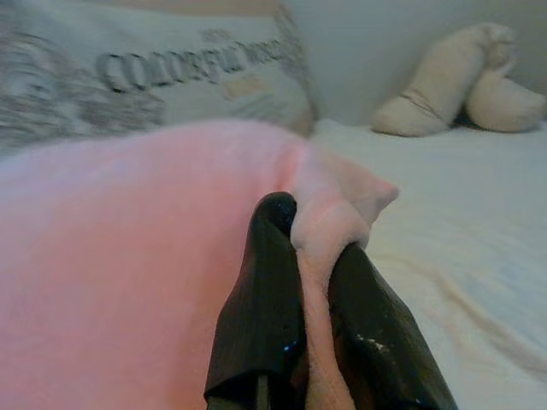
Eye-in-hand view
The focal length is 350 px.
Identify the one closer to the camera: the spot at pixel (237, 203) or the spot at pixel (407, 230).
the spot at pixel (237, 203)
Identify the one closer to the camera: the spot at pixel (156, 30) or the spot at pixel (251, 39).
the spot at pixel (156, 30)
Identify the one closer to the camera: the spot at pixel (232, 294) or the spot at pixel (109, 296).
the spot at pixel (232, 294)
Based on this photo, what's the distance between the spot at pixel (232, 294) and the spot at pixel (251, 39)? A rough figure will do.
928 mm
